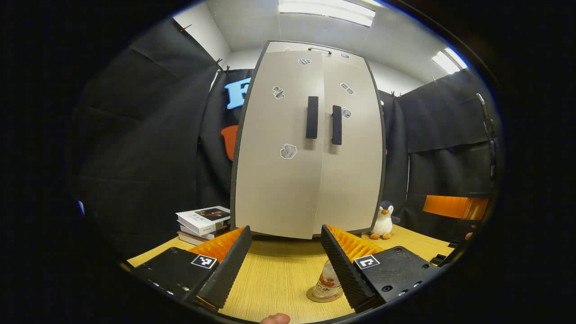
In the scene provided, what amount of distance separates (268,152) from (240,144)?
0.300 ft

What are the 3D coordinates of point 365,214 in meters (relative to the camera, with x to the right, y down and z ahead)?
(0.285, 0.209, 0.438)

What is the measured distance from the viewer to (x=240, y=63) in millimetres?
1096

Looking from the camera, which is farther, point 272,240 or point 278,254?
point 272,240

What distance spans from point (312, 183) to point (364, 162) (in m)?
0.21

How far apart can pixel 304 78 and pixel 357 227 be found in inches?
24.11

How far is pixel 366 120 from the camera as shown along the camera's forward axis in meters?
0.42

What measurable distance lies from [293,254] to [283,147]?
44.8cm

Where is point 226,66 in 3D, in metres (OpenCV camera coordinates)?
(-0.600, -1.090, 1.001)

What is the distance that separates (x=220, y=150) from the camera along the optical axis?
0.88 meters

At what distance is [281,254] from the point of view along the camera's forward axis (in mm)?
439

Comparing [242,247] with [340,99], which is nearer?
[242,247]

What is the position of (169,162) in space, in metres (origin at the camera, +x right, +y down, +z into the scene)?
(-0.663, -0.010, 0.614)

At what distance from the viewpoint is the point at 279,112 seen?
0.39 meters

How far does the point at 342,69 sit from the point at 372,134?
1.059ft

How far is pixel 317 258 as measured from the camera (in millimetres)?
424

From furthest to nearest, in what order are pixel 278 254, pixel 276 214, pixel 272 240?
pixel 272 240
pixel 278 254
pixel 276 214

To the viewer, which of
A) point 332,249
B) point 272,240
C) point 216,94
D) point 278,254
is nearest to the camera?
point 332,249

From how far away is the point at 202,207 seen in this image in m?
0.83

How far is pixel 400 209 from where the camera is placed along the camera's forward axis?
3.304ft

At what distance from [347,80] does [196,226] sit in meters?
0.80

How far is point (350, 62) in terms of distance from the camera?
43.0 cm

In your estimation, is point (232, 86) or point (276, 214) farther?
point (232, 86)
